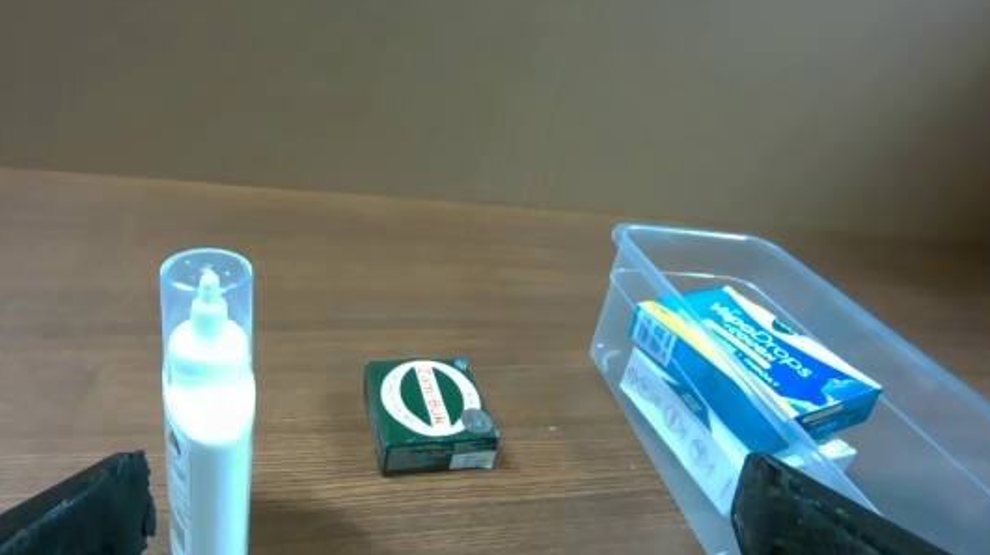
Q: Quick one: lateral offset from the jaws to the capped bottle? (Unit: centimetres)
A: Left: 7.9 centimetres
Q: Sideways distance, fingertips to the container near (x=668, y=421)? (Unit: centimetres)
A: Right: 12.4 centimetres
Q: Along the approach axis only, how far from the fingertips to the dark green box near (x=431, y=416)? (Unit: centimetres)
A: Approximately 18.5 centimetres
